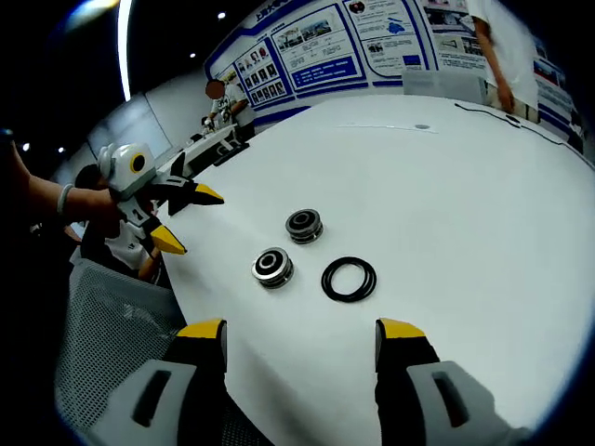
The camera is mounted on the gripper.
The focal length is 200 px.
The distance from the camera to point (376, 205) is 23.2 cm.
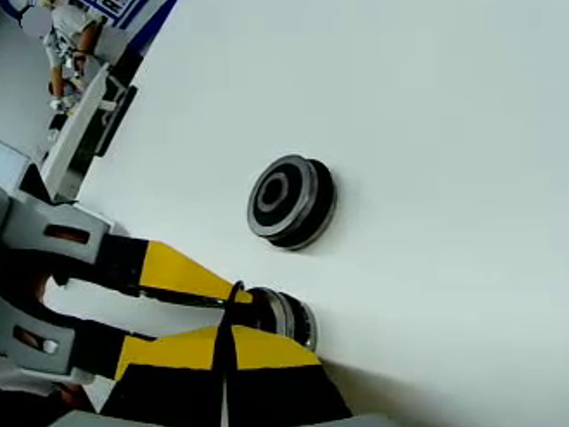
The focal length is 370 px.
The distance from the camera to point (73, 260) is 14.3 cm.
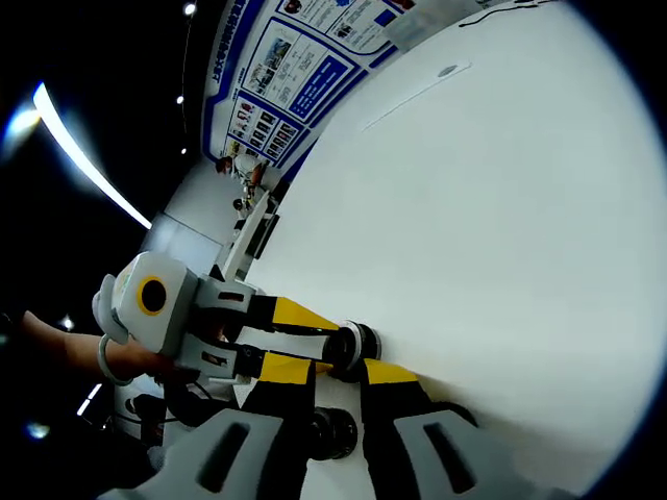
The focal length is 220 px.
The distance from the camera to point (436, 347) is 10.5 cm.
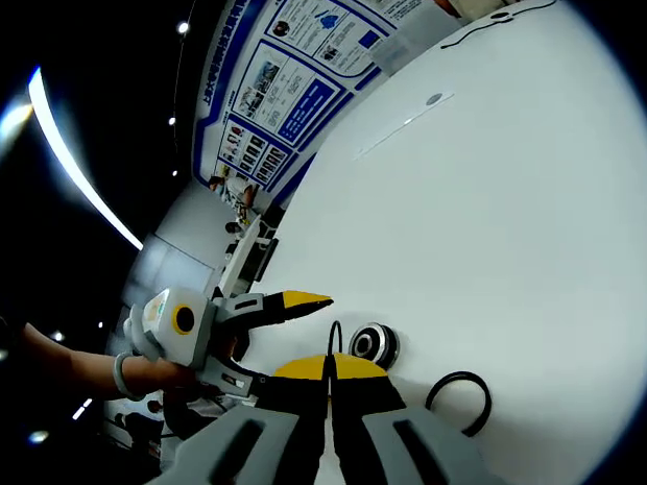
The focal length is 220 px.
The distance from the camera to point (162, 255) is 361.0 cm.
